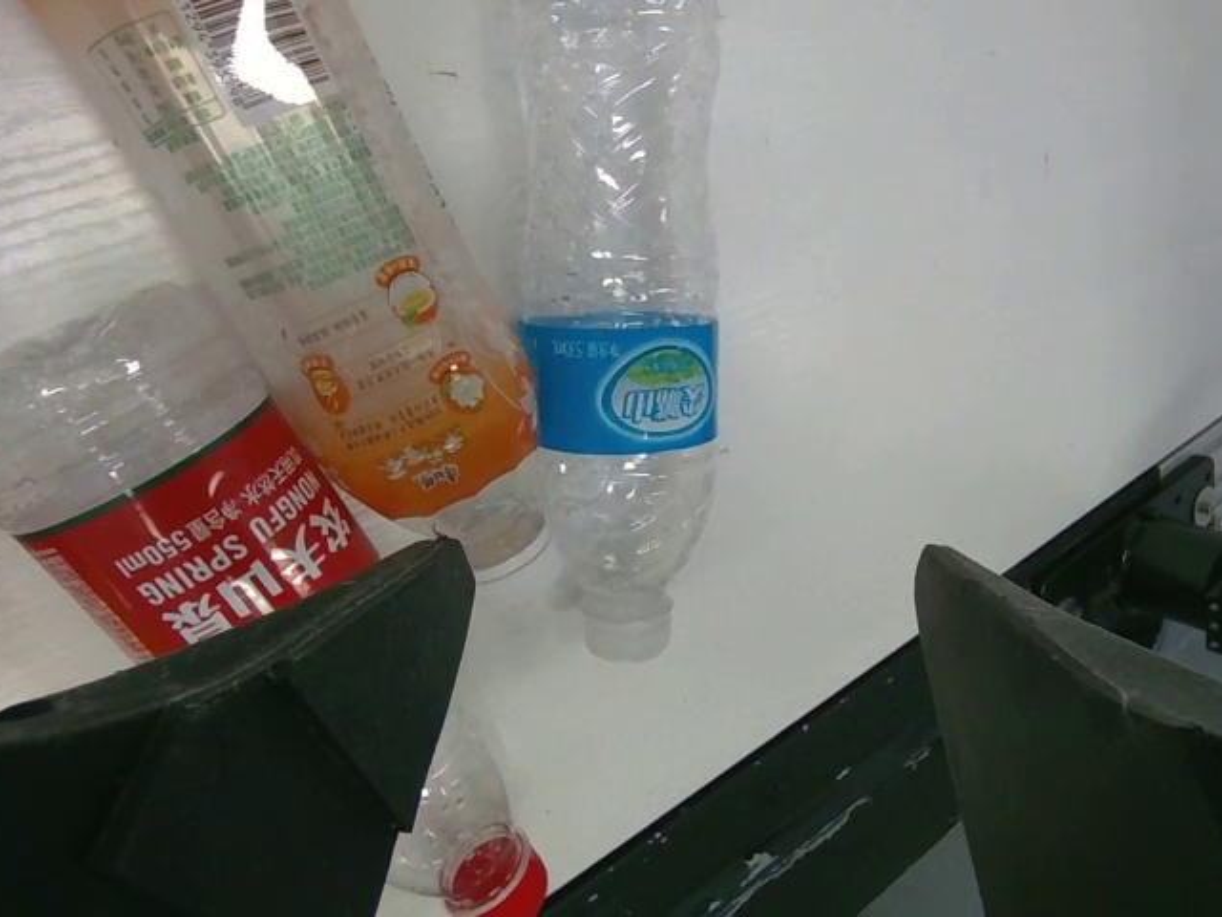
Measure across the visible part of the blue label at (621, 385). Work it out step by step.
True size ≈ 4.1 cm
Edge pixels: (619, 319), (624, 454)
Size in the image = sqrt((624 - 619)^2 + (454 - 319)^2) = 135 px
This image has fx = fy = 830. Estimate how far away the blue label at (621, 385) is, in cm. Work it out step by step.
Depth = focal length * true size / size in the image = 830 * 4.1 / 135 = 25.2 cm
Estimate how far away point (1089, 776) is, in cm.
7.9
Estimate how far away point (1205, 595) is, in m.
0.473
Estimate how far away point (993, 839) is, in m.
0.106
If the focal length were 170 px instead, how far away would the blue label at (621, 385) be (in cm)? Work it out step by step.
Depth = focal length * true size / size in the image = 170 * 4.1 / 135 = 5.2 cm
